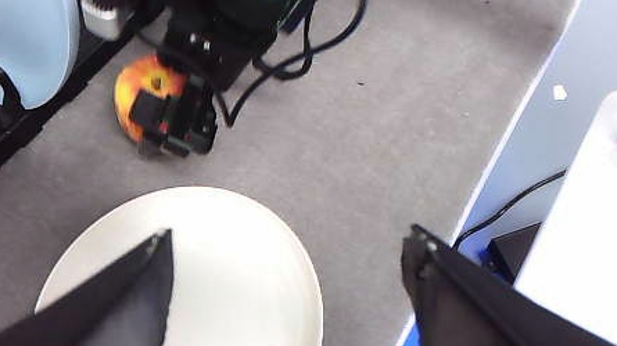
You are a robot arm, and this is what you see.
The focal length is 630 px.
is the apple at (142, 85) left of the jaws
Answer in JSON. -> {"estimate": true}
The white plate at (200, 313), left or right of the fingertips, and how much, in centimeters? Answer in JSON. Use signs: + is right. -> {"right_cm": -6.6}
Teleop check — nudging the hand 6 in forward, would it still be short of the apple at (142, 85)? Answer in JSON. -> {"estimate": true}
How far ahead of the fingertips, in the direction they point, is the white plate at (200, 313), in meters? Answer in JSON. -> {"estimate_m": 0.274}
